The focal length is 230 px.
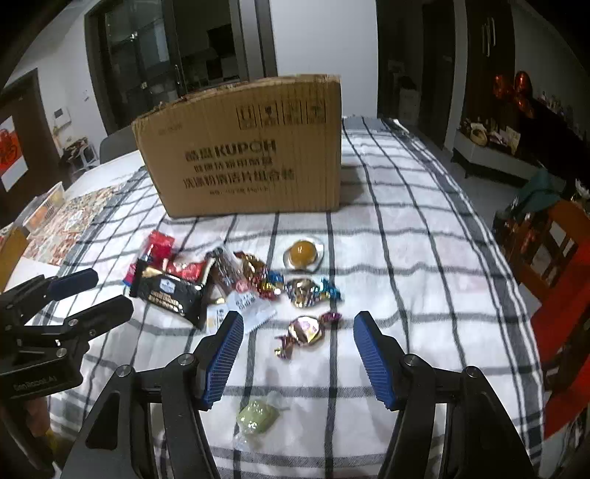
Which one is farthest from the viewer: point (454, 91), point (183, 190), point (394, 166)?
point (454, 91)

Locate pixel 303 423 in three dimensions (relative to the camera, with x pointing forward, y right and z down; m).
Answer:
(0.124, 0.004, 0.115)

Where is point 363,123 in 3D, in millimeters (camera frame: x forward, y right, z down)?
(525, 175, -354)

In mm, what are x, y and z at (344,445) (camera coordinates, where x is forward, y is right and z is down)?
(109, 31, 127)

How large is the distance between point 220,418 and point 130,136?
1.045 m

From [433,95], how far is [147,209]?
3.271 meters

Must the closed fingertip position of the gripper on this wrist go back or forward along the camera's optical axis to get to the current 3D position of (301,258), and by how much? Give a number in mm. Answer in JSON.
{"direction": "forward", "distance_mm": 82}

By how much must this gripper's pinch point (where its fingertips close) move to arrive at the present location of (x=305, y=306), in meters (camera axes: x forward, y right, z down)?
(0.056, 0.005, 0.006)

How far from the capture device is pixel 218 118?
0.594 feet

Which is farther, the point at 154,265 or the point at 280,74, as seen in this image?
the point at 280,74

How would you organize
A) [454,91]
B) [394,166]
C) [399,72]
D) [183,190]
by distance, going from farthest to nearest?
1. [399,72]
2. [454,91]
3. [394,166]
4. [183,190]

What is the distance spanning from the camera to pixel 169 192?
0.822 ft

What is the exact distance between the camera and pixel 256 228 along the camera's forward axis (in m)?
0.259

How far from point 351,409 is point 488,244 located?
24.5cm

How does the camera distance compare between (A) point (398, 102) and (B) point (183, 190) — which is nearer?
(B) point (183, 190)

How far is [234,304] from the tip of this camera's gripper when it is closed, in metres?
0.072

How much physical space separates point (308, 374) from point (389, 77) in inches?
147.53

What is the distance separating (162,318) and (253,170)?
0.177 meters

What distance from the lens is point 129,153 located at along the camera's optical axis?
687 millimetres

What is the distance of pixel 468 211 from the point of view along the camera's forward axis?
0.251 metres

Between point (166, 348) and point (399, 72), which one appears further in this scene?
point (399, 72)

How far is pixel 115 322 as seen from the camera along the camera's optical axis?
0.107m

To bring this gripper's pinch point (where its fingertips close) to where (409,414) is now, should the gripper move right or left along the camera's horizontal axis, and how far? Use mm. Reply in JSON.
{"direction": "right", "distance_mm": 31}

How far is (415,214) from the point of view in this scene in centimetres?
25.5

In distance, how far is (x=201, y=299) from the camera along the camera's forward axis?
0.602ft

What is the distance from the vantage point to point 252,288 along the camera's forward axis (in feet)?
0.611

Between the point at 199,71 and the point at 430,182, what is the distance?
4.117 meters
